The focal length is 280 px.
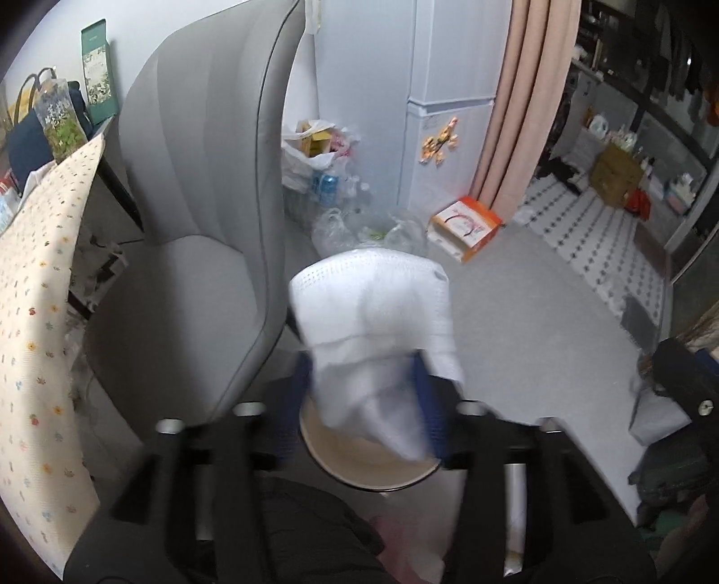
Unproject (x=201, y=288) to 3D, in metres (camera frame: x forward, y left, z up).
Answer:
(0.451, 0.292, -0.002)

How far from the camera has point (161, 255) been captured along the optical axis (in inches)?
19.48

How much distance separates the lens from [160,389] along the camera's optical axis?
341 millimetres

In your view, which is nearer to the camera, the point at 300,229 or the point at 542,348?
the point at 542,348

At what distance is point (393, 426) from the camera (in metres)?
0.113

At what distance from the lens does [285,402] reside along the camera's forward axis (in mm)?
81

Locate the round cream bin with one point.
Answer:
(373,483)

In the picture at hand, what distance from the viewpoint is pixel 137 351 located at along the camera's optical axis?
0.371 metres

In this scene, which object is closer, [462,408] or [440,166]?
[462,408]

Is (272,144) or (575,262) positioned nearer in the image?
(272,144)

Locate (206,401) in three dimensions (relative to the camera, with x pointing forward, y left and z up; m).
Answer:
(0.343, 0.229, -0.170)

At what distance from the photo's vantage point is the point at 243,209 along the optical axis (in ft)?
0.965

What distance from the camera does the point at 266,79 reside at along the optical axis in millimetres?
197

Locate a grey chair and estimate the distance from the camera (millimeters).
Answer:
(202, 225), 511 millimeters

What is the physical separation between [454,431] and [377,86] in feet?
2.894

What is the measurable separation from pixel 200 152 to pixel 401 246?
1.945 feet

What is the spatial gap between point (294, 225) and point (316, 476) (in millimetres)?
955

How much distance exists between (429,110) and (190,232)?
68.8 centimetres

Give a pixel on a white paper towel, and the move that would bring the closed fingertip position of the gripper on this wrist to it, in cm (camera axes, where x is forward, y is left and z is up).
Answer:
[378,315], offset (-0.2, -0.9, 2.2)

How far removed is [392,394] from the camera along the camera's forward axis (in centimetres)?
11.8

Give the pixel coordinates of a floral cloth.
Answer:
(41, 315)
